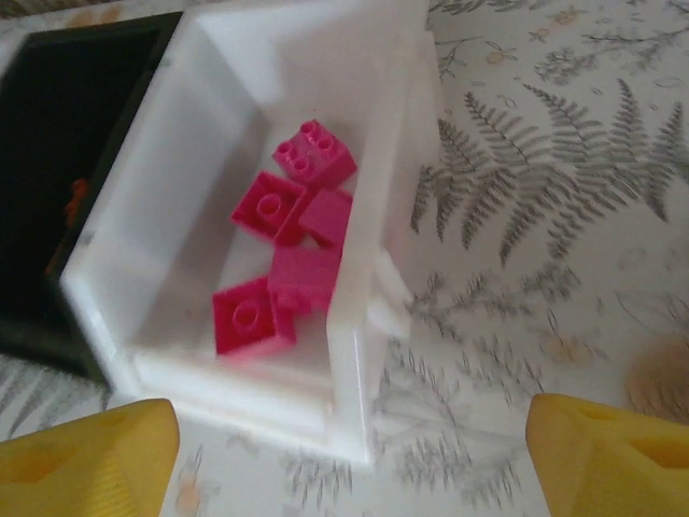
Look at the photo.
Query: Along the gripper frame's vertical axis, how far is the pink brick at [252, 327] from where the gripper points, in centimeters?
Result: 3.6 centimeters down
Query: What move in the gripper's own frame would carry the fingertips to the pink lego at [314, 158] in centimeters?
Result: 1.7 centimeters to the left, 2.6 centimeters up and 14.8 centimeters forward
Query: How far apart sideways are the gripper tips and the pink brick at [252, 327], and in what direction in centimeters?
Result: 4.3 centimeters to the left
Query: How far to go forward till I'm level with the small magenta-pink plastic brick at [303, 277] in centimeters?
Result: 9.0 centimeters
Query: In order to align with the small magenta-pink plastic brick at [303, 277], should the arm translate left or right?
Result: Left
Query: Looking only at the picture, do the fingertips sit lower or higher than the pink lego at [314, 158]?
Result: Lower
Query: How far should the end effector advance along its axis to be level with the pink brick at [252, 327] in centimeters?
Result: 8.7 centimeters
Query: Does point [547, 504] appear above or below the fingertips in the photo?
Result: Below
